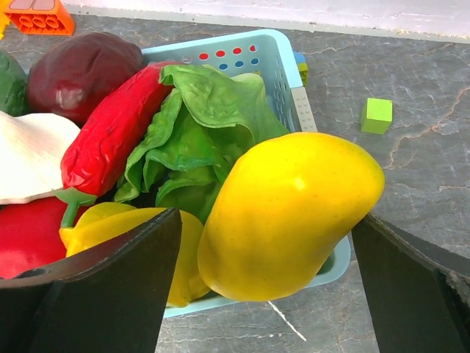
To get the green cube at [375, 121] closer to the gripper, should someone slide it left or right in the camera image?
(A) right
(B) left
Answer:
B
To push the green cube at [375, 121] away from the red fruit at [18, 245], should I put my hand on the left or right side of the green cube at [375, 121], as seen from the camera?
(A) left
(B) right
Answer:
A
